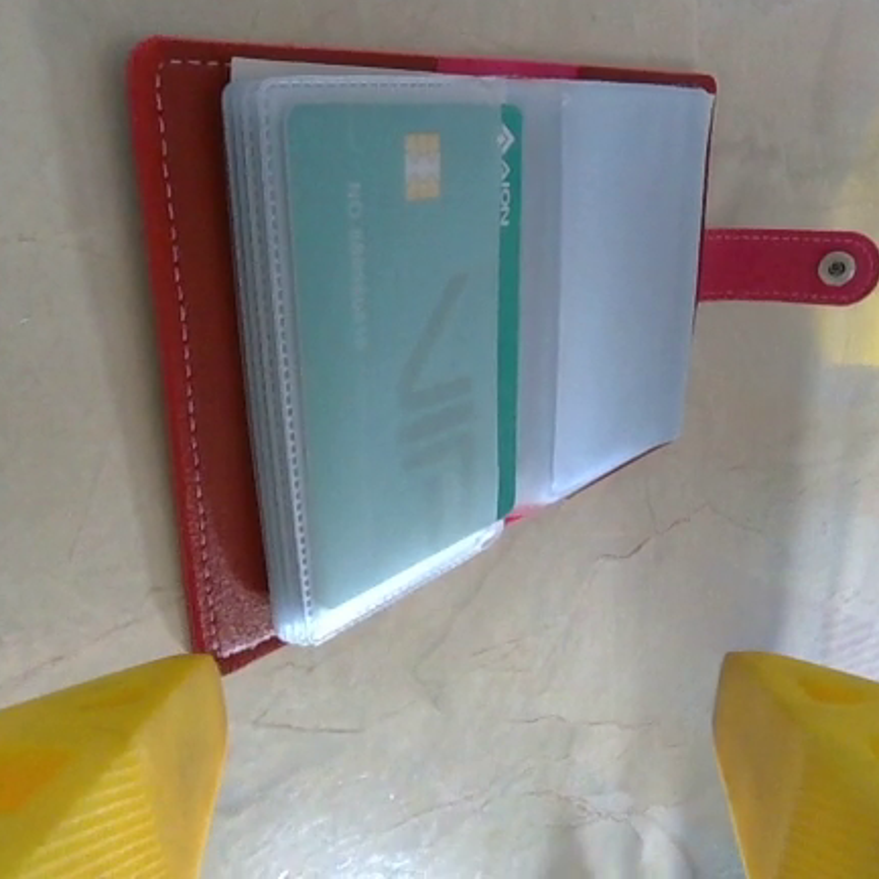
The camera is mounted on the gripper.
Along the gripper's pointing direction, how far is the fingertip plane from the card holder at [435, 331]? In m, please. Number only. 0.068
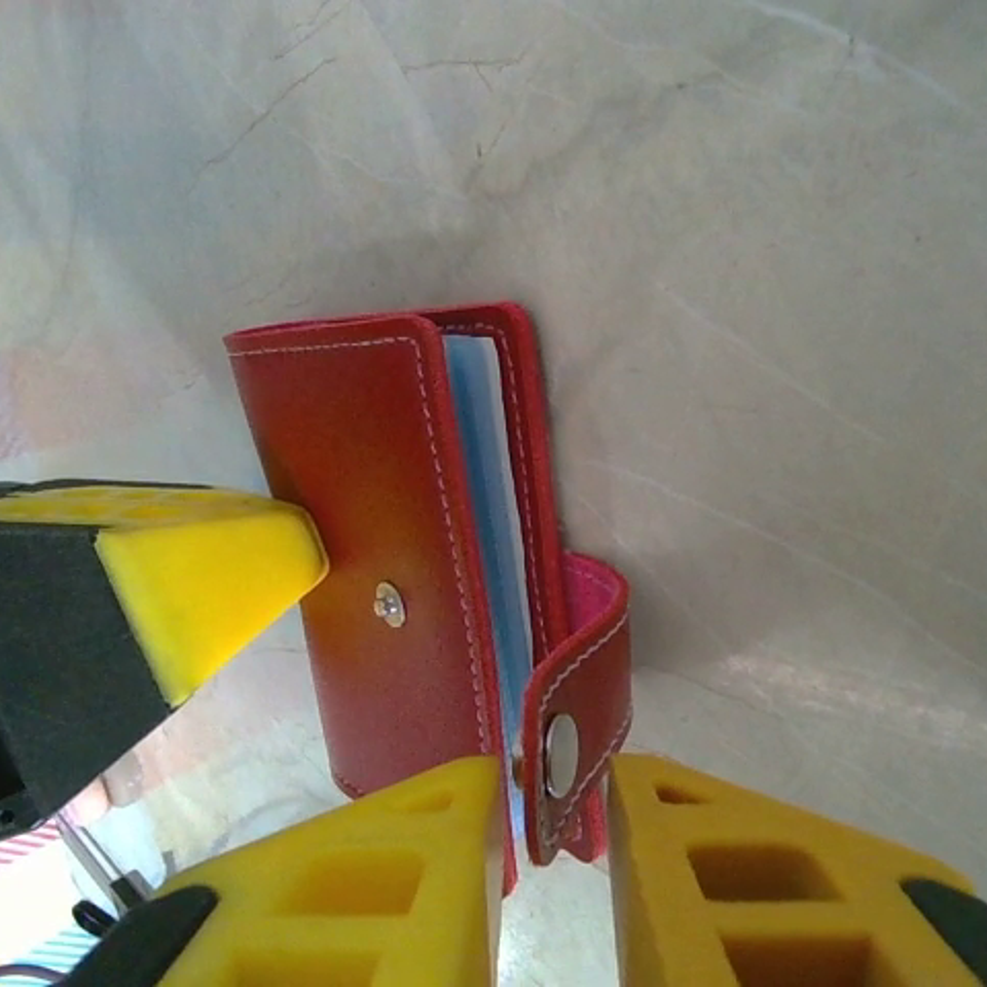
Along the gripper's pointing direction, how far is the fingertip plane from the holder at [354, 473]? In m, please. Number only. 0.062
